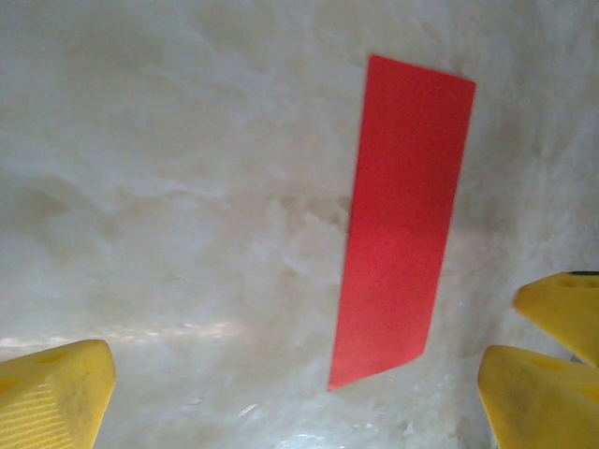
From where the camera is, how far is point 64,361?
0.254ft

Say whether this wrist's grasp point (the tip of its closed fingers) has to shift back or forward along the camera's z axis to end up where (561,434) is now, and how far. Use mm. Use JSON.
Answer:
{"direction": "back", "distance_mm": 27}

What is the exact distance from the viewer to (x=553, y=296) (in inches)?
8.44

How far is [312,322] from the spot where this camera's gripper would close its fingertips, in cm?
11.2

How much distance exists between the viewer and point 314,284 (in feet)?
0.647

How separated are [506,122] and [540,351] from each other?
1.170ft

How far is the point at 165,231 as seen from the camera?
14.2 centimetres

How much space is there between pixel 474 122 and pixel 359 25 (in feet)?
0.405

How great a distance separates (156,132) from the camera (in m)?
0.131

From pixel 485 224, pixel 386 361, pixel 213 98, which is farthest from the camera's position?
pixel 485 224

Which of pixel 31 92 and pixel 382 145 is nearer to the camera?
pixel 31 92

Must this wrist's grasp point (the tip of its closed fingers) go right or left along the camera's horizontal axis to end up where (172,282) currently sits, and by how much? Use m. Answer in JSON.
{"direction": "left", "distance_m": 0.050}

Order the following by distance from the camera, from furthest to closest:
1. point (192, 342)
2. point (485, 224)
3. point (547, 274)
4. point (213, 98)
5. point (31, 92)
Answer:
1. point (547, 274)
2. point (485, 224)
3. point (192, 342)
4. point (213, 98)
5. point (31, 92)

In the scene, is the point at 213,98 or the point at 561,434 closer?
the point at 561,434

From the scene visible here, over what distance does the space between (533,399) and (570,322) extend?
182mm

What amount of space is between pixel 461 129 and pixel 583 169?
26.4 cm

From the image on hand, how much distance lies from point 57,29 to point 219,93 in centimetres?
5.3

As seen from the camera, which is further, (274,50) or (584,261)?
(584,261)

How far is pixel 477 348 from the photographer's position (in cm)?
35.3

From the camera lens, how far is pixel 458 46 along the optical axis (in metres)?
0.218

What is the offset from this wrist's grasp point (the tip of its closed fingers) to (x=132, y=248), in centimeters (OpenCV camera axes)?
(-6.0, -2.7, 4.2)

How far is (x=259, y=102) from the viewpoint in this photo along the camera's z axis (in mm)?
152

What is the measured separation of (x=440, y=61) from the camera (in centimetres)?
21.2

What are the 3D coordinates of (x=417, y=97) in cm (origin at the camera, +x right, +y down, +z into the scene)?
(7.1, -7.4, 20.9)

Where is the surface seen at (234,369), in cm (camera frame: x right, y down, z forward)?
(-2.9, 6.9, 18.0)

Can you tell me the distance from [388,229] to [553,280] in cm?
10.4

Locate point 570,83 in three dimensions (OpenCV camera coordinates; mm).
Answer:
(248, -129, 326)
